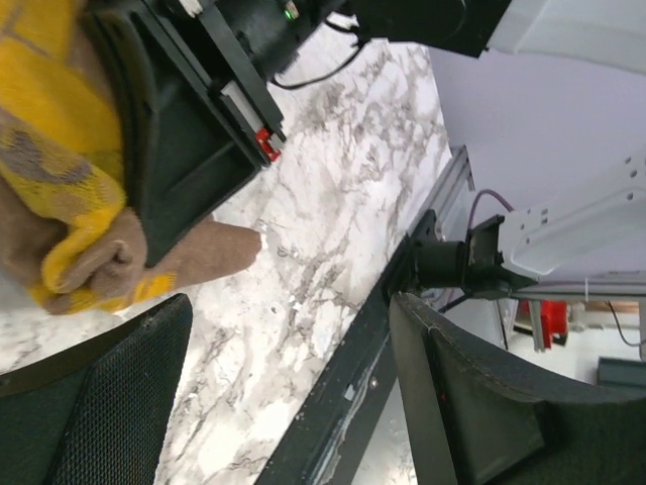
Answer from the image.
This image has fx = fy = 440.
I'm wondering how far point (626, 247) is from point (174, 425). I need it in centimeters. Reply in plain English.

78.5 centimetres

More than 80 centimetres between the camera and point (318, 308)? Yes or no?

no

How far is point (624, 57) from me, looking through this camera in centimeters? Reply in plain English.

It's about 23.1 centimetres away.

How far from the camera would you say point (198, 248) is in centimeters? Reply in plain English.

Point (198, 248) sits about 24.6 centimetres away.

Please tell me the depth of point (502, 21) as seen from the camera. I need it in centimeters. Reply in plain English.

It's about 21.7 centimetres away.

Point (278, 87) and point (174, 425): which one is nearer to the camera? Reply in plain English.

Closer: point (174, 425)

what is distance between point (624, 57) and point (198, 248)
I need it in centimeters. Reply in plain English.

About 24.9 centimetres.

